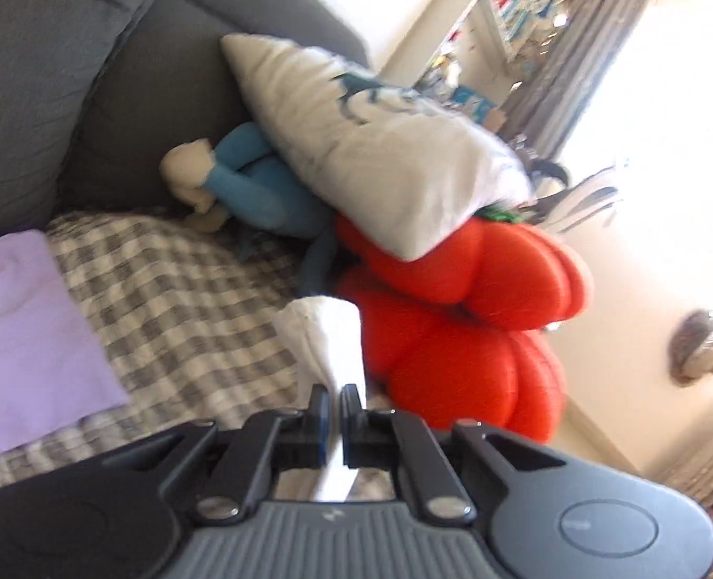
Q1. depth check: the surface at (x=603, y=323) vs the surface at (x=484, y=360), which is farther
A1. In this photo, of the surface at (x=603, y=323) and the surface at (x=484, y=360), the more distant one is the surface at (x=603, y=323).

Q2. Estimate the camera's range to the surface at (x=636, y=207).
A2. From where the picture was taken, the surface at (x=636, y=207) is about 1.74 meters away.

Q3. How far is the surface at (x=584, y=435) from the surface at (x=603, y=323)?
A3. Measured point to point, the surface at (x=584, y=435) and the surface at (x=603, y=323) are 0.66 meters apart.

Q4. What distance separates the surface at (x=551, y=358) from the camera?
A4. From the lens, the surface at (x=551, y=358) is about 0.51 meters away.

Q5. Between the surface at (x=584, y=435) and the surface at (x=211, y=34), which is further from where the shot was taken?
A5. In this photo, of the surface at (x=211, y=34) and the surface at (x=584, y=435), the more distant one is the surface at (x=584, y=435).

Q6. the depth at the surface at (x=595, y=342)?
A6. The surface at (x=595, y=342) is at a depth of 1.90 meters.

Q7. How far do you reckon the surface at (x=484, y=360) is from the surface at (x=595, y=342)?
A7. Between the surface at (x=484, y=360) and the surface at (x=595, y=342), the distance is 1.93 meters.

